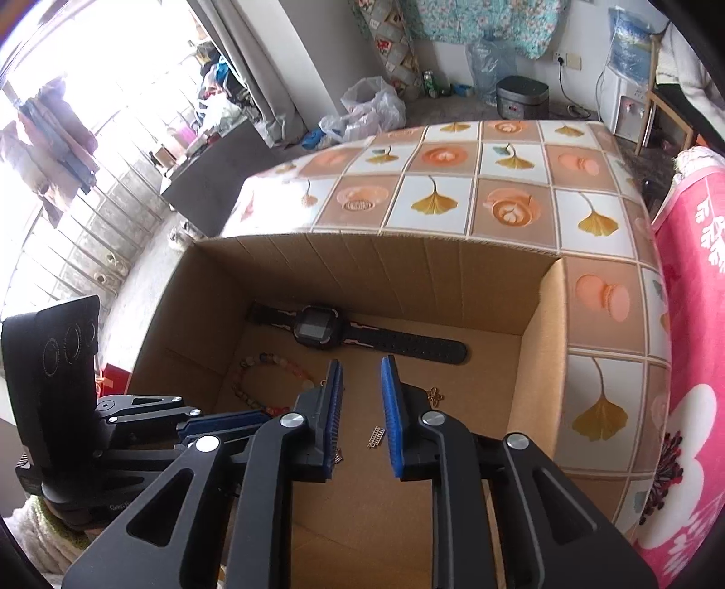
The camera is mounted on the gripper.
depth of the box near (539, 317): 14.0 cm.
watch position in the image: (335, 335)
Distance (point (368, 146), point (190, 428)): 45.4 cm.
